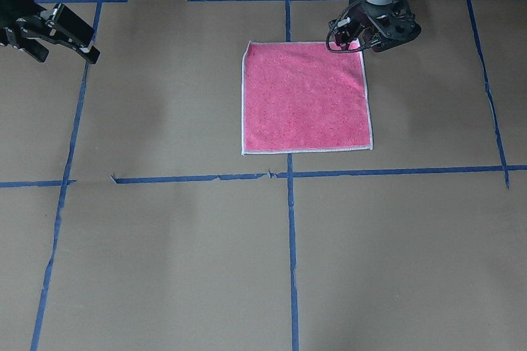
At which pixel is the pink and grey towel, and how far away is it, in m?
(297, 97), 0.894 m
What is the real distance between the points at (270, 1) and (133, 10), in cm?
28.7
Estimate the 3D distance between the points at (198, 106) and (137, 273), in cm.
31.3
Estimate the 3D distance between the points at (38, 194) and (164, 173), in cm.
21.6
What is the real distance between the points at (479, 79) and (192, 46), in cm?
58.9
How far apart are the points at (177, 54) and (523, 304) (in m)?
0.780
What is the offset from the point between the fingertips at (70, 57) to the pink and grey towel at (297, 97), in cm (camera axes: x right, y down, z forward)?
31.7, 4.6, 22.8
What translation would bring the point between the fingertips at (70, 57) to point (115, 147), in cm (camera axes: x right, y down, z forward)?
-1.3, 14.2, 17.7
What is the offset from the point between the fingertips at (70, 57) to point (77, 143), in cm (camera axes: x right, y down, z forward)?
-8.3, 13.4, 17.8
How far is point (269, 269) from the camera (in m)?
0.768
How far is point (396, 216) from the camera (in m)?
0.813
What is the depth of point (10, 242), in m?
0.766
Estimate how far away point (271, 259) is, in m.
0.775
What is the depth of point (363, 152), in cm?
85.4
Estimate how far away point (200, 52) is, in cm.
93.1
